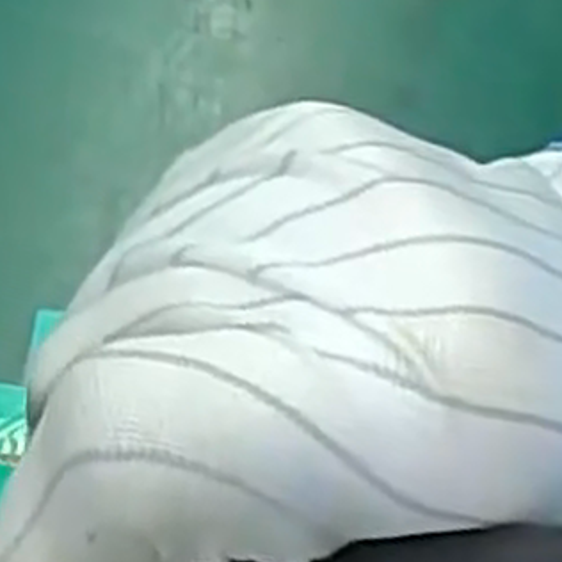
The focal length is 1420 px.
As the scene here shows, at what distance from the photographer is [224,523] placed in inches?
6.04

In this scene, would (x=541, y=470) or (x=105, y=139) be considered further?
(x=105, y=139)

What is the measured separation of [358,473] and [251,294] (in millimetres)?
26

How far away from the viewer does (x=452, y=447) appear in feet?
0.518

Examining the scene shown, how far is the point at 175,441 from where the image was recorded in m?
0.151

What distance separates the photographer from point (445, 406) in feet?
0.514

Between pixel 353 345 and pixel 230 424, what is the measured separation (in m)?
0.017

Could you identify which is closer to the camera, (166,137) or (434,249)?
(434,249)

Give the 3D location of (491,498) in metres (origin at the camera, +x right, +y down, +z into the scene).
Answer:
(0.023, 0.024, 0.162)

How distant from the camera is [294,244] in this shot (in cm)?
17.4

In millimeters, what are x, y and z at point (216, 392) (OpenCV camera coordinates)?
(-7, 12, 153)

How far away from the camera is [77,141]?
0.315m

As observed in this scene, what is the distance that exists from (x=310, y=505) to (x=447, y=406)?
0.72 inches

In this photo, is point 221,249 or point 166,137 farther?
point 166,137

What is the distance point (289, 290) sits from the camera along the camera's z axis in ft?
0.549

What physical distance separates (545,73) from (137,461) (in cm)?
22.0

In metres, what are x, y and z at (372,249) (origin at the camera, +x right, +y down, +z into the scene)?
(0.011, -0.004, 0.170)

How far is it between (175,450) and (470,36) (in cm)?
21.5

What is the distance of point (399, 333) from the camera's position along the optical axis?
6.30 inches

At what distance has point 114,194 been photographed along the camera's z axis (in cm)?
30.8
